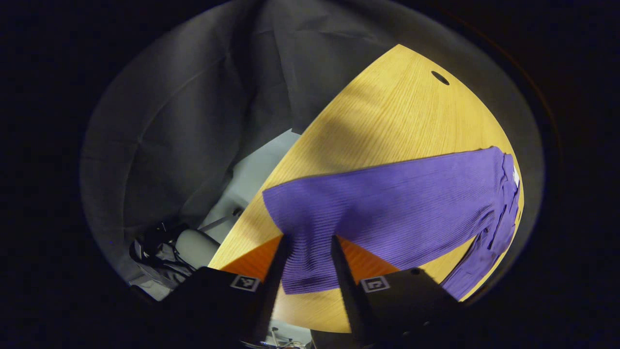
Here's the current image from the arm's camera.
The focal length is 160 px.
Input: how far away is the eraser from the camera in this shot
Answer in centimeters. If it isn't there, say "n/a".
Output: n/a
Input: the surface at (358, 227) vs the surface at (267, 170), which is further away
Output: I'd go with the surface at (267, 170).
Input: Point to the pale floor. If it isn't there, say "n/a".
Output: (252, 169)
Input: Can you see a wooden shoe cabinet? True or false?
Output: False
Input: What's the length of the vector from the surface at (381, 221) to the grey cylinder at (193, 245)? Answer in centimeters. If it isn't there, say "n/a".
Output: ~54.4 centimeters
